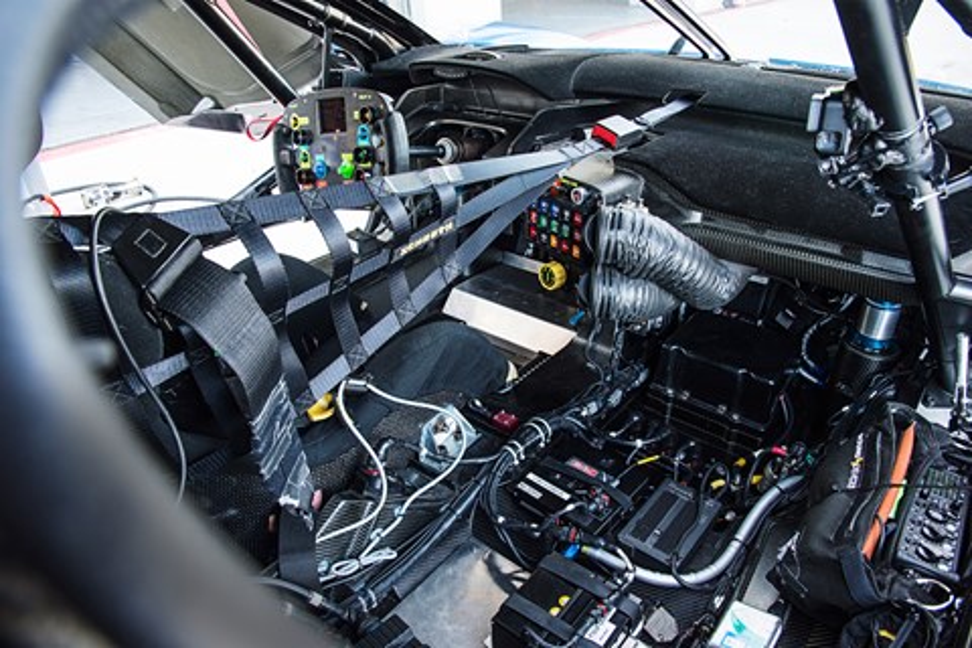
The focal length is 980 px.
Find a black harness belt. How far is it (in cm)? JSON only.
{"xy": [227, 339], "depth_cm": 93.4}
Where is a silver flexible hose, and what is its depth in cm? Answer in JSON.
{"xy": [721, 557], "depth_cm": 132.3}
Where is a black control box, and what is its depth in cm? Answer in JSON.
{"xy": [580, 487], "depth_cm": 142.4}
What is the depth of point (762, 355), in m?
1.520
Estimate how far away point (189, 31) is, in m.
1.769
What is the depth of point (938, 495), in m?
1.214
